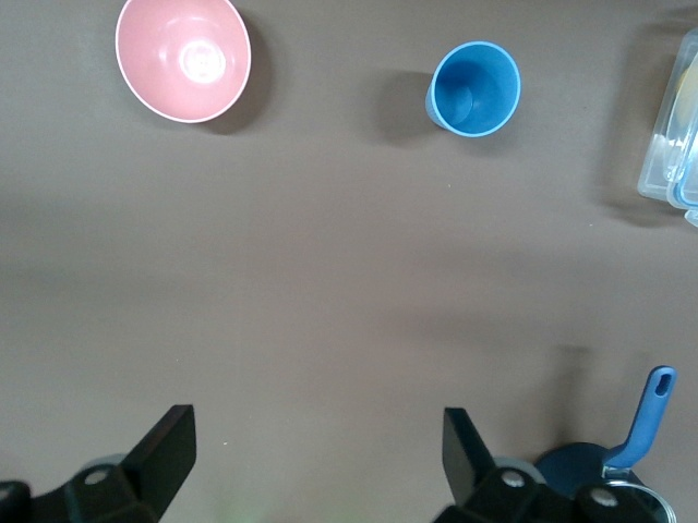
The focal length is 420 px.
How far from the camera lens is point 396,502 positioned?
64.4cm

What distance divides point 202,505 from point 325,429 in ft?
0.76

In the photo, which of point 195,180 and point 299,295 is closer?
point 195,180

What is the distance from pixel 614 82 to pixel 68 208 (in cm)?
67.9

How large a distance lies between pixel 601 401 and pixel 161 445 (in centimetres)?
65.3

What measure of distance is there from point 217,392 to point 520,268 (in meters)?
0.45

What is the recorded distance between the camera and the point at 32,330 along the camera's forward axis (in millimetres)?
560

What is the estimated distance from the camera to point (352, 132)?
1.651ft

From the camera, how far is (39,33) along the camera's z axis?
1.543ft

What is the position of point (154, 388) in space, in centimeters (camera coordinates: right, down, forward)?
(-27.5, 17.5, 58.5)

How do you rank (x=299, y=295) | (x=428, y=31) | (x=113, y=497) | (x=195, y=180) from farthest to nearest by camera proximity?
(x=299, y=295), (x=195, y=180), (x=428, y=31), (x=113, y=497)

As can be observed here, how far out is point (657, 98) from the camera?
1.637 ft

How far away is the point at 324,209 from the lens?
0.53 m

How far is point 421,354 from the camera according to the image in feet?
1.90

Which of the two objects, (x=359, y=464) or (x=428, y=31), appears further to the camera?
(x=359, y=464)

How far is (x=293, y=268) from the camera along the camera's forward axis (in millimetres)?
544

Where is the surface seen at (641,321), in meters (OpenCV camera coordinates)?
(0.397, 0.080, 0.572)
